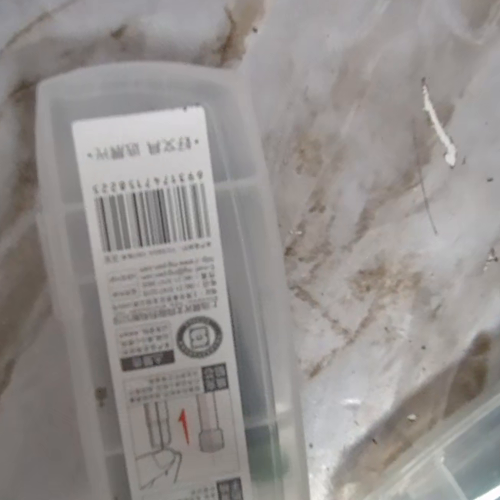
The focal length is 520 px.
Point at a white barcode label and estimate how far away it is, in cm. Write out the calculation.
Pixel: (161, 215)
Edge pixels: (99, 225), (207, 209)
Apparent size = √((207 - 99)² + (225 - 209)²) = 109 px
True size ≈ 2.2 cm
Depth = focal length · true size / apparent size = 520 · 2.2 / 109 = 10.5 cm
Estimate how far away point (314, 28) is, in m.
0.11
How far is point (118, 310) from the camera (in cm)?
10.8
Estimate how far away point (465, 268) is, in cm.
12.4
